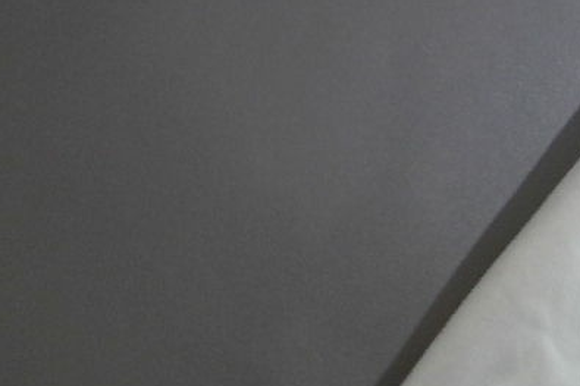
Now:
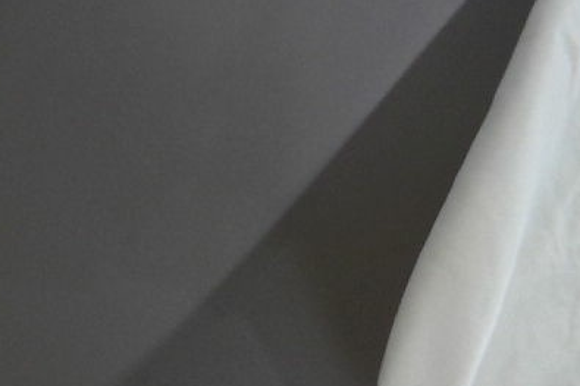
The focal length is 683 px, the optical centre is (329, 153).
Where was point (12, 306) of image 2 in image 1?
out of view
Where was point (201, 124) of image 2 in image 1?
[271, 250]
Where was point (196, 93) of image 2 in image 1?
[264, 208]
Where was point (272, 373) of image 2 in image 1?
out of view
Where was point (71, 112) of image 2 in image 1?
[96, 240]
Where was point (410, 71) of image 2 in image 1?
[537, 171]
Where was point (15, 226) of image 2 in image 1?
out of view
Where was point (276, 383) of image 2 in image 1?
out of view
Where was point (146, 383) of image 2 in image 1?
out of view
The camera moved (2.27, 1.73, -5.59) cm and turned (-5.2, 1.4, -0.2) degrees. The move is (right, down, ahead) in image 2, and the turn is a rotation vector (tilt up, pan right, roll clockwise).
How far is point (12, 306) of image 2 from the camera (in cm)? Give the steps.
In image 1: out of view, so can't triangulate
Depth ≈ 19.3 cm
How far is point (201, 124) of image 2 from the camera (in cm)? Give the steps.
In image 1: (271, 250)
Lens distortion: small
With the camera's turn undone = (271, 250) rotated by (5.2, -1.4, 0.2) degrees = (254, 187)
Parallax in y = 187 - 124 = 63 px
Pixels from centre = 187 - 153 = 34 px
Depth = (focal length * move down - pixels from centre * move ahead) / parallax = (683 * 1.73 - 34 * (-5.59)) / 63 = (1181.59 - (-190.06)) / 63 = 1371.65 / 63 = 21.8 cm
